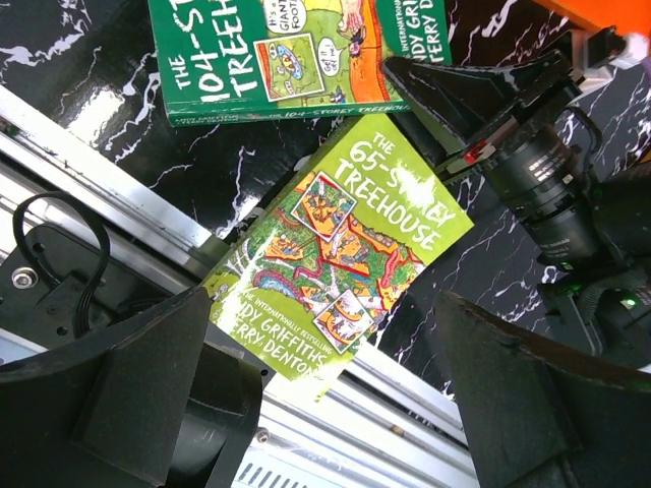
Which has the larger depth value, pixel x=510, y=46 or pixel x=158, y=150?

Pixel x=510, y=46

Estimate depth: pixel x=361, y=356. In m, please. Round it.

0.37 m

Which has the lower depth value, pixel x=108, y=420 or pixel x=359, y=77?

Pixel x=108, y=420

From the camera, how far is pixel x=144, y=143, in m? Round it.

0.26 m

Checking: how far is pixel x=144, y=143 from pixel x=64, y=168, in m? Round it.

0.06 m

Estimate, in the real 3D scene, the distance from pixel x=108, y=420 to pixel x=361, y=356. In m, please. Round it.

0.31 m

